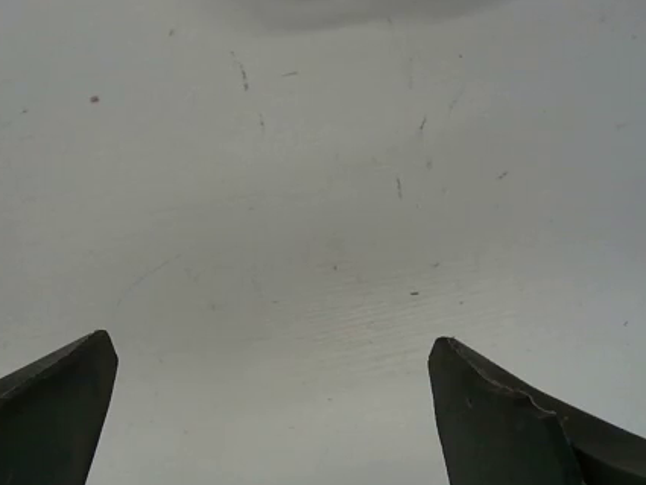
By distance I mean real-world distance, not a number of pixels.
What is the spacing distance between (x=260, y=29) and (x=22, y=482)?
0.382 metres

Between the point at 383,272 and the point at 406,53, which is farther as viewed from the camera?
the point at 406,53

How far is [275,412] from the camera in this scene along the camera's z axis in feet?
1.172

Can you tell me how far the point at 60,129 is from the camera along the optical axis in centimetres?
42.9

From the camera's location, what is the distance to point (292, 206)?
39.1cm

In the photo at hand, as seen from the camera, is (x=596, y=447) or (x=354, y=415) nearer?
(x=596, y=447)

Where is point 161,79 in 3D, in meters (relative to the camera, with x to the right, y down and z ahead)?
(-0.115, -0.116, 0.429)

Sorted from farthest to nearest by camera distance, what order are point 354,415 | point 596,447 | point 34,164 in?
point 34,164 → point 354,415 → point 596,447

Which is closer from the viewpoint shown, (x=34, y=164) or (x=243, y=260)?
(x=243, y=260)

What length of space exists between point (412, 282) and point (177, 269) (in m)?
0.153

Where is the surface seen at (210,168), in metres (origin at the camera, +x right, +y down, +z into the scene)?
(-0.077, -0.050, 0.406)

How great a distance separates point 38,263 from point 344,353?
0.726 feet

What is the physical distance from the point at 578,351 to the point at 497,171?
0.390ft

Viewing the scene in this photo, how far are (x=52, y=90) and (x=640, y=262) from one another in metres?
0.414

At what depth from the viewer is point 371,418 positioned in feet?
1.145

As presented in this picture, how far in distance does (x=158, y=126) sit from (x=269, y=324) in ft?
0.534

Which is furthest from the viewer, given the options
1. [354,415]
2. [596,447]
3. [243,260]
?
[243,260]

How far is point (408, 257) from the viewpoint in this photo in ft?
1.221

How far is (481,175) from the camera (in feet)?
1.246

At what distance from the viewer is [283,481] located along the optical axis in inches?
13.61

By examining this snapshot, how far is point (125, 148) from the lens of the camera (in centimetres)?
41.9

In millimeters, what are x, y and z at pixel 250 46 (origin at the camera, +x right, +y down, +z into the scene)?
(-52, -137, 426)

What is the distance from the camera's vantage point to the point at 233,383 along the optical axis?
1.199 ft
